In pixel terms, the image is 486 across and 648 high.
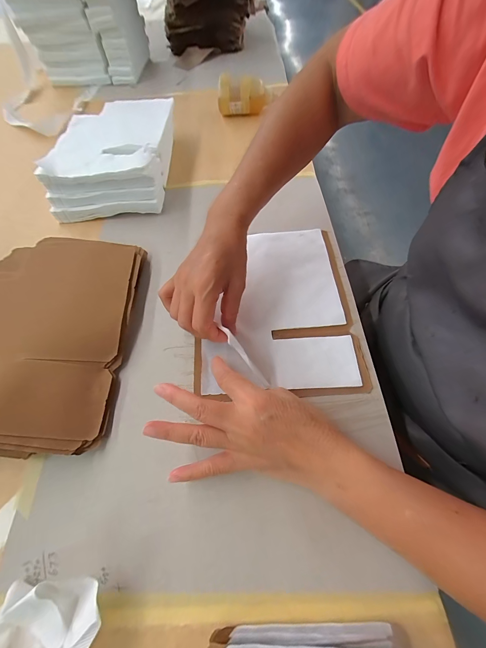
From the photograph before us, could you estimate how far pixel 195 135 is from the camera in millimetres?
555

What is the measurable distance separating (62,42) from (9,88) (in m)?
0.307

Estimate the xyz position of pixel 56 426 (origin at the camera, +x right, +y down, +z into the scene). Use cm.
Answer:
(-18.2, 10.0, 26.1)

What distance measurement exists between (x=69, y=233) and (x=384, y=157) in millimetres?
1788

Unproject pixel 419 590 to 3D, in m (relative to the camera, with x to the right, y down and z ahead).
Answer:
(0.139, 0.210, 0.210)

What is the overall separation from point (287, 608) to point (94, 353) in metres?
0.295

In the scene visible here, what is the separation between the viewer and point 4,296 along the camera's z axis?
324 millimetres

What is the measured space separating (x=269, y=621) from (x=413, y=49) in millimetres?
469

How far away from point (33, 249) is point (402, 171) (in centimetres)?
193.4

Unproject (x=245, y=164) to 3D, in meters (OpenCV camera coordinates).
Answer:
(0.003, -0.179, 0.300)

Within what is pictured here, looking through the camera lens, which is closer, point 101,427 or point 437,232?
point 437,232

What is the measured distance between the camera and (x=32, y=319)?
1.019 ft

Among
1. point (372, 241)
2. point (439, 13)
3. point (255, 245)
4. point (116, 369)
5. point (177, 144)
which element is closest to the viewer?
point (439, 13)

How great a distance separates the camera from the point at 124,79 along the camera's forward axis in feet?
2.251

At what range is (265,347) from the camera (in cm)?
31.7

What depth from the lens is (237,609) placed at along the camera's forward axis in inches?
8.31

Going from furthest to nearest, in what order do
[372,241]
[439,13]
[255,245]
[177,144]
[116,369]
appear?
[372,241]
[177,144]
[255,245]
[116,369]
[439,13]

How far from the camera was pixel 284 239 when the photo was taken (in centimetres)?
39.7

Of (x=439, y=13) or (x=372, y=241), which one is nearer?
(x=439, y=13)

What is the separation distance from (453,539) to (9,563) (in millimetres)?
356

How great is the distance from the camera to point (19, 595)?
210 mm

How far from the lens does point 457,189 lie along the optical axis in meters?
0.219

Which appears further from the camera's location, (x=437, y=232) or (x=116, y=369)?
(x=116, y=369)
